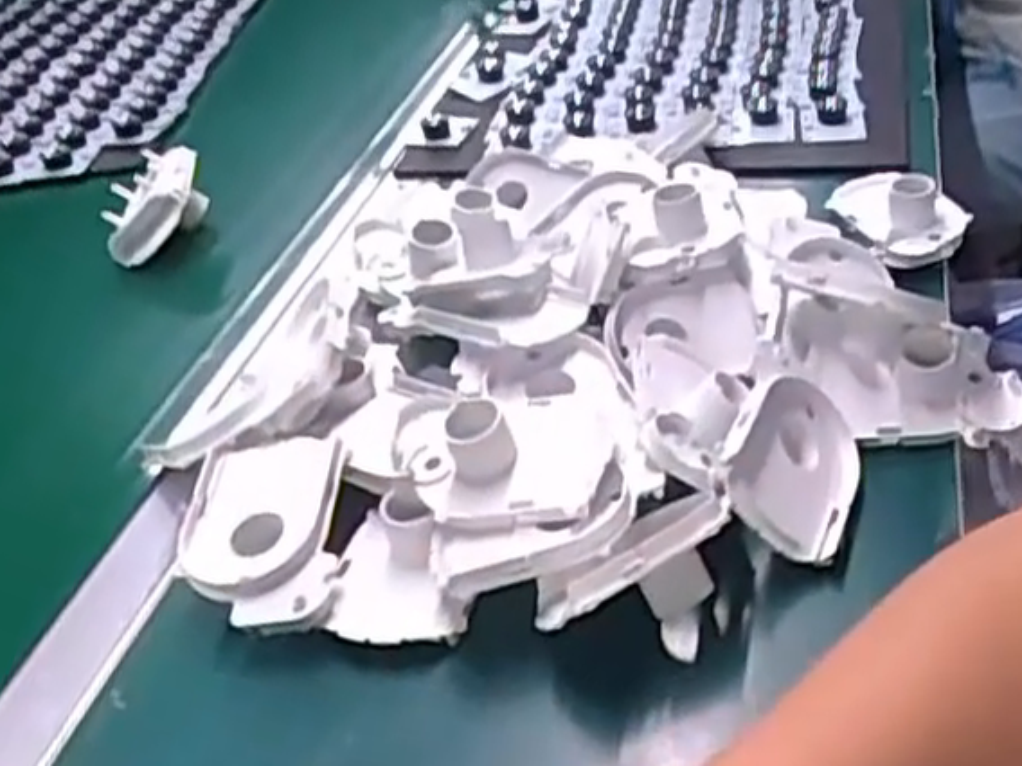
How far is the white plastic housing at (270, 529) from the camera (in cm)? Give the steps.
Endpoints: (182, 521), (330, 520)
True span: about 6.6 cm
Span in pixels = sqrt((330 - 182)^2 + (521 - 520)^2) = 148 px
Focal length: about 1220 px
Distance = focal length * true span / span in pixels = 1220 * 6.6 / 148 = 54.4 cm
